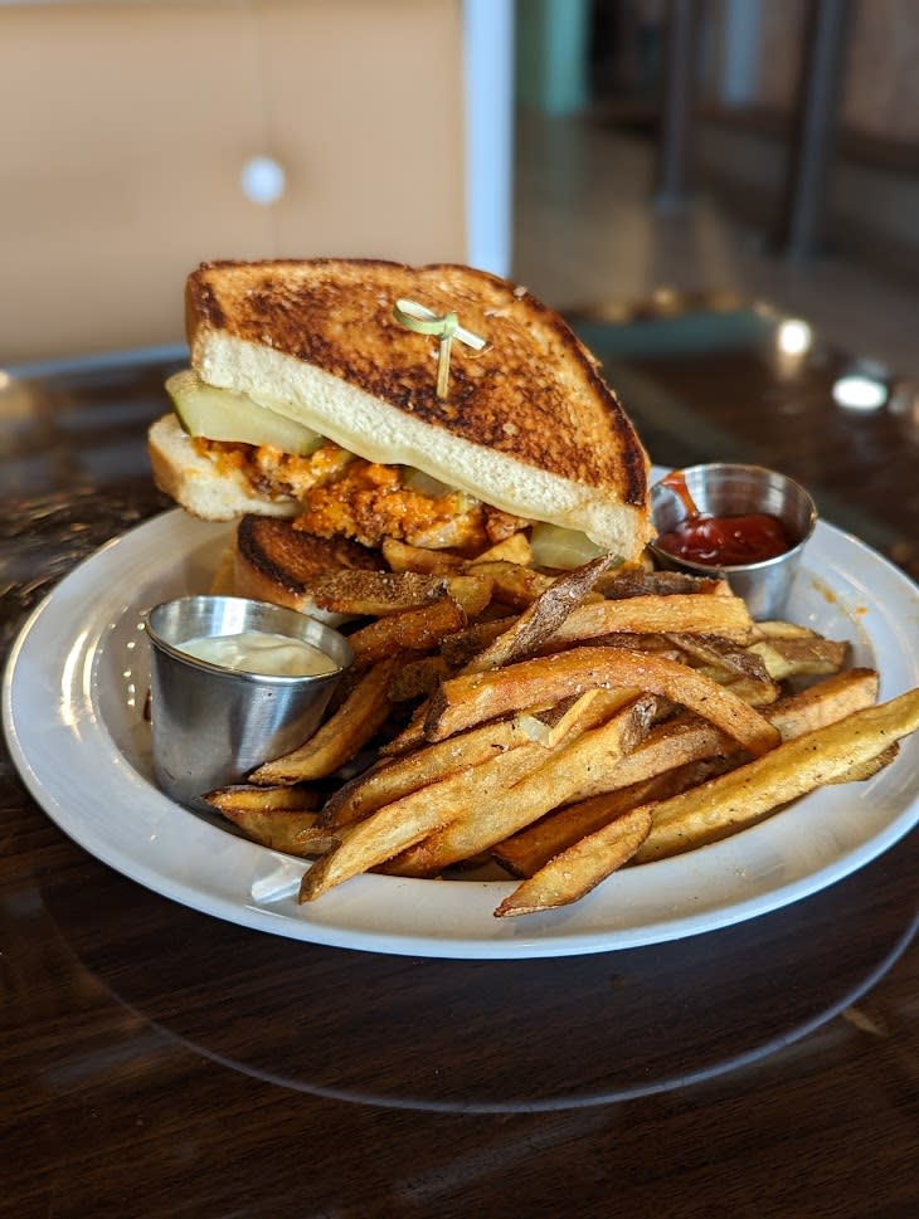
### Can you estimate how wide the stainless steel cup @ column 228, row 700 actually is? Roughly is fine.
2 in

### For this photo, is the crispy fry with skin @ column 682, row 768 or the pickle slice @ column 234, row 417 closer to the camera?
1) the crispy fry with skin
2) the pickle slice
1

